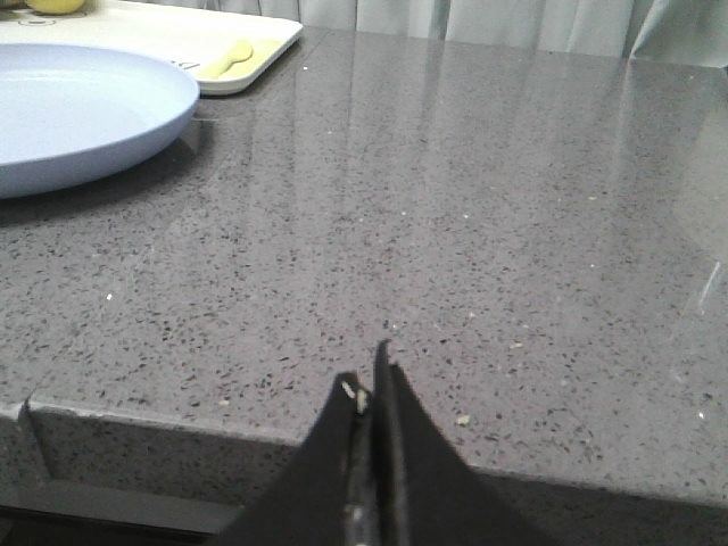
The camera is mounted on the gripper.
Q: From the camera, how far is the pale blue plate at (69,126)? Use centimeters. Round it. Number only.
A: 36
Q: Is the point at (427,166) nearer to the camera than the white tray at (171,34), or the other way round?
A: point at (427,166)
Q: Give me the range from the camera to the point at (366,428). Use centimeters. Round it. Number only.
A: 9
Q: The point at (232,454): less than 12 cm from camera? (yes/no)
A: no
